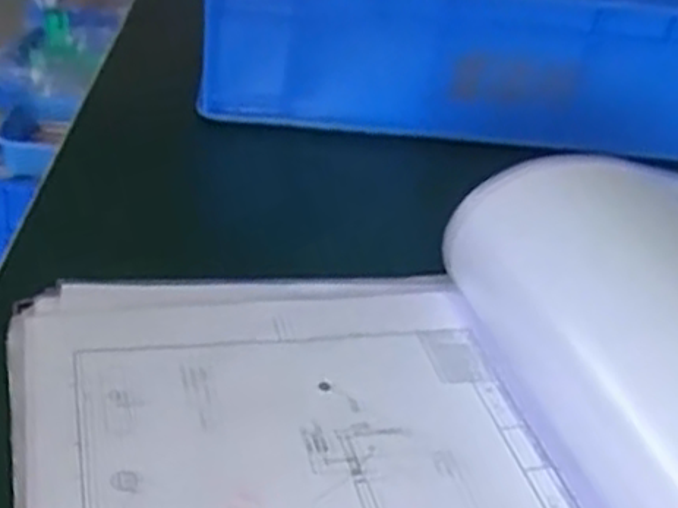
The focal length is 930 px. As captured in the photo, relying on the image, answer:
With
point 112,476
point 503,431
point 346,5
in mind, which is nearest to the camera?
point 112,476

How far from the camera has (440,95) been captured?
1.969 feet

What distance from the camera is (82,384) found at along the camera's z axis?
372mm

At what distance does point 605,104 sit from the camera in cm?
60.9

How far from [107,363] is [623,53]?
382mm

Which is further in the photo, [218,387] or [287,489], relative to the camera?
[218,387]

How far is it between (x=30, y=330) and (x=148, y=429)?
80 millimetres

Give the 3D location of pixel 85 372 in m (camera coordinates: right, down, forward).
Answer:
(-0.104, 0.049, 0.377)

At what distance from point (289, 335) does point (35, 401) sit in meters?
0.113

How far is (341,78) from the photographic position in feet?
1.910

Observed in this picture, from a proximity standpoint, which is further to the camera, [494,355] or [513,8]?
[513,8]

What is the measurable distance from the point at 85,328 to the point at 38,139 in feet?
3.516

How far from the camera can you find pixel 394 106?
0.600 metres

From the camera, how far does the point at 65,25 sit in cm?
167.3

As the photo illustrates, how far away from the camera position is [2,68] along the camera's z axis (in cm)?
168.6

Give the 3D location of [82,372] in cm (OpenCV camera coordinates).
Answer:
(-10.5, 4.9, 37.8)

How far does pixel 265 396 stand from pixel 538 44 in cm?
31.4

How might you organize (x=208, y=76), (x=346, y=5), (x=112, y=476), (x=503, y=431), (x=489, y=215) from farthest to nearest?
(x=208, y=76), (x=346, y=5), (x=489, y=215), (x=503, y=431), (x=112, y=476)

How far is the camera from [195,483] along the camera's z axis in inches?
13.39

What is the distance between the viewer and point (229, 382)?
15.25 inches

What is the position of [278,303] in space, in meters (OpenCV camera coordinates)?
(-0.028, 0.023, 0.430)

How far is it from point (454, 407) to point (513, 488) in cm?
4.4

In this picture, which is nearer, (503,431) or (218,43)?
(503,431)
